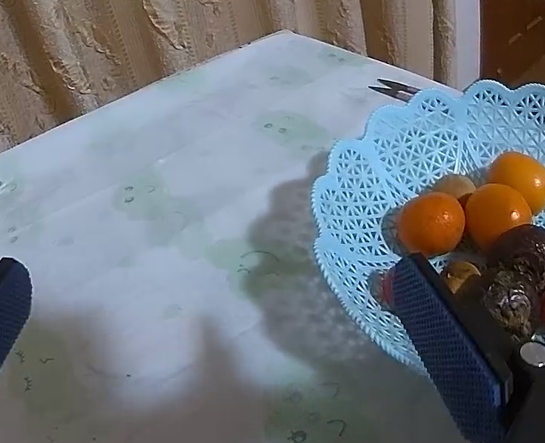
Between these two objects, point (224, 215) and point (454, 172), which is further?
point (224, 215)

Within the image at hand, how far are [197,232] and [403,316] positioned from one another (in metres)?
0.215

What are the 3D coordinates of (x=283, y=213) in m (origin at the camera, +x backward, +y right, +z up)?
(-0.309, 0.007, 0.005)

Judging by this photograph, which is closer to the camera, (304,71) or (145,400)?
(145,400)

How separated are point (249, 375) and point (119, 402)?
0.070 meters

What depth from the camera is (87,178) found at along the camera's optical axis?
37.4cm

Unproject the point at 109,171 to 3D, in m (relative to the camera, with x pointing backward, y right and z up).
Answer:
(-0.377, -0.142, 0.041)

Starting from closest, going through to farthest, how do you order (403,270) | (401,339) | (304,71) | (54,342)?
(403,270)
(401,339)
(54,342)
(304,71)

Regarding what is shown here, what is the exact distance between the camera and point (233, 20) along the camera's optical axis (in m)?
0.766

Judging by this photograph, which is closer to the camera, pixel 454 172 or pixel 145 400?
pixel 145 400

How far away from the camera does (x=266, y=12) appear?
2.427ft

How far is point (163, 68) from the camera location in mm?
645

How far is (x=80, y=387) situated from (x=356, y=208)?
0.187m

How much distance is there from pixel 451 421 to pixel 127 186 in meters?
0.293

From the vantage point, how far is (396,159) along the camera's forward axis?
0.921 ft

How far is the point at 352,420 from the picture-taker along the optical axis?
0.653 feet

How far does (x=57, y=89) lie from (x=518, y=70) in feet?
5.940

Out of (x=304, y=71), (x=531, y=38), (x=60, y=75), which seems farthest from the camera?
(x=531, y=38)

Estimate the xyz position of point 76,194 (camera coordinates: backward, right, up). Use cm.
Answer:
(-36.0, -16.5, 1.9)

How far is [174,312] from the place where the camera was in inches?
10.35

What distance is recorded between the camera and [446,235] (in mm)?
236

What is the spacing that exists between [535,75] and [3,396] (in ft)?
7.044

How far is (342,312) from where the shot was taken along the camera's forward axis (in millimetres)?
245
